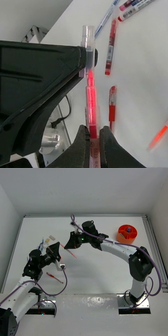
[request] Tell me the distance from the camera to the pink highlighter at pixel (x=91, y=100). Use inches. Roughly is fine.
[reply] 6
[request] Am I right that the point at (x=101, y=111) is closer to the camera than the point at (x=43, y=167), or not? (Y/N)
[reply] Y
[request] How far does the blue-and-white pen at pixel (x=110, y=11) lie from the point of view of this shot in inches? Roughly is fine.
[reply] 18
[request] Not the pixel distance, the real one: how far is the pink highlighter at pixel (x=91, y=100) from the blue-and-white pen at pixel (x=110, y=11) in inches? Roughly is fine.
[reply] 14
